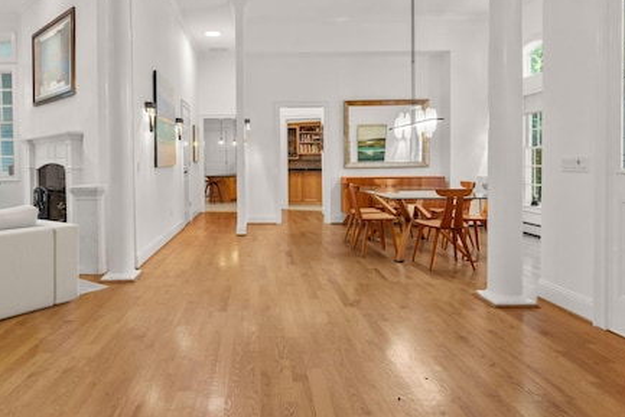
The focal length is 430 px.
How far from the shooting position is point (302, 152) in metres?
12.0

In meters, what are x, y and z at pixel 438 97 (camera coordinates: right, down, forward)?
(2.42, -2.22, 8.80)

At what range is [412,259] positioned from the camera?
5.47 metres

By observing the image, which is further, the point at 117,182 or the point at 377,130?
the point at 377,130

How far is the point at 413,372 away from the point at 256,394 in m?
0.90

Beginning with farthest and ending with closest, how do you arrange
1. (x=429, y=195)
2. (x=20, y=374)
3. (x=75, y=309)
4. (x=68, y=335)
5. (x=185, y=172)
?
(x=185, y=172) → (x=429, y=195) → (x=75, y=309) → (x=68, y=335) → (x=20, y=374)

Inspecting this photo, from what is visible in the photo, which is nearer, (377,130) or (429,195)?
(429,195)

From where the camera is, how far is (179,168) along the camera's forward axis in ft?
24.8

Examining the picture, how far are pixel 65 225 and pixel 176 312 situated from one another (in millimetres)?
1193

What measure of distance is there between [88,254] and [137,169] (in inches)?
42.8

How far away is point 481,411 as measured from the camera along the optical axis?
7.32ft

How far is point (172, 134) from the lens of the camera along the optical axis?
6.67m

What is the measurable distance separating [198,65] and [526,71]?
6525 mm

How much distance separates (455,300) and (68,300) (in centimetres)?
326

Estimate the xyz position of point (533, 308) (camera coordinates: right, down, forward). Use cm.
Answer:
(174, 78, 386)

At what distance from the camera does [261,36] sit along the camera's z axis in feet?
26.2

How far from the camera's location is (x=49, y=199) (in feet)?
17.2

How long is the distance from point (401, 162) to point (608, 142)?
5.53 m

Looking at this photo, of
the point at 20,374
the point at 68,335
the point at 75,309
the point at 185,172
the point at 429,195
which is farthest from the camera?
the point at 185,172

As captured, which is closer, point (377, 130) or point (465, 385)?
point (465, 385)

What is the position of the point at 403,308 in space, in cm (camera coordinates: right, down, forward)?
(70, 78, 368)

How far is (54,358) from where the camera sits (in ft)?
8.19

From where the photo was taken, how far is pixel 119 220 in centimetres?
416
